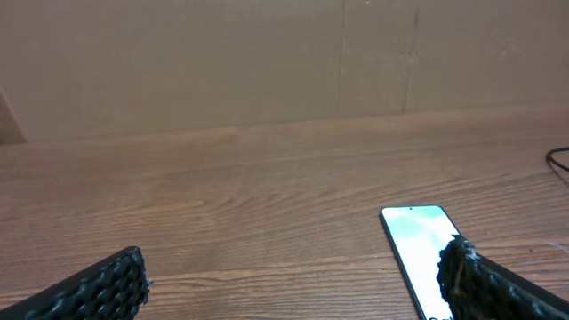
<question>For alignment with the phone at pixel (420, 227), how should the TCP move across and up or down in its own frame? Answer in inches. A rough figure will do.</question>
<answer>right by 6in / down by 5in</answer>
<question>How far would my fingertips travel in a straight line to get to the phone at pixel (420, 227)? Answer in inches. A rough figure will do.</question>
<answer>11in</answer>
